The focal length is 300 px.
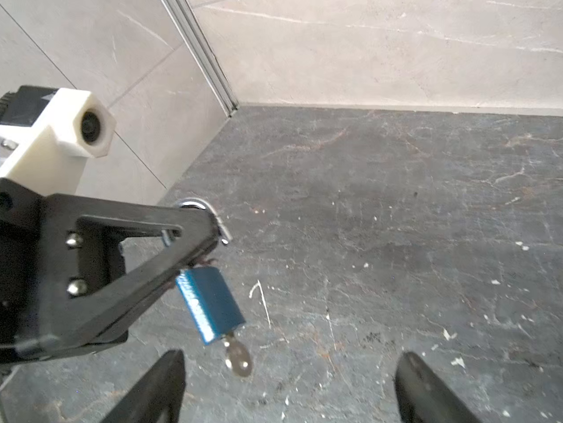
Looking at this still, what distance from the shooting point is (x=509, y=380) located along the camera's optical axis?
0.878 feet

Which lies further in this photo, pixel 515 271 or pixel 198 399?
pixel 198 399

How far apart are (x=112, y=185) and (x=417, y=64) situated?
2.148 ft

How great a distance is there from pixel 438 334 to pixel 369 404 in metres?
0.096

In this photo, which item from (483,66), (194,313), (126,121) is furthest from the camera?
(126,121)

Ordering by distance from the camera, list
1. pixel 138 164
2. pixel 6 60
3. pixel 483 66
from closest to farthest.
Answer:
pixel 483 66, pixel 6 60, pixel 138 164

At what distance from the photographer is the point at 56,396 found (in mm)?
463

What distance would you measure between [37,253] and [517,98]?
0.590 m

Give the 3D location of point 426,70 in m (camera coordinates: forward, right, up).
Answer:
(0.484, 0.245, 0.224)

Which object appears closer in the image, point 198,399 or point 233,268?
point 198,399

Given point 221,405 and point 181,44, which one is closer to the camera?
point 221,405

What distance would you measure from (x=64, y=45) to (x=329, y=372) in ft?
2.213

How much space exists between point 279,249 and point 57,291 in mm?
336

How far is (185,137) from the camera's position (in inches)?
30.65

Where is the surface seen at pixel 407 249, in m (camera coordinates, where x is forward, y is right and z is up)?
(0.374, 0.158, -0.044)

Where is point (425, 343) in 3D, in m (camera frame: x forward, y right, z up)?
(0.310, 0.148, -0.126)

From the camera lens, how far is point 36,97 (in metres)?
0.178

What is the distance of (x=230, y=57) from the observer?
724mm

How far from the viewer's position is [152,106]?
27.41 inches

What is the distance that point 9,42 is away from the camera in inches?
19.42

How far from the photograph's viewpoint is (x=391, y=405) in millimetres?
293

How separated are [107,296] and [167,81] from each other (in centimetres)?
68.7

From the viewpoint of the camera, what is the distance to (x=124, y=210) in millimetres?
156
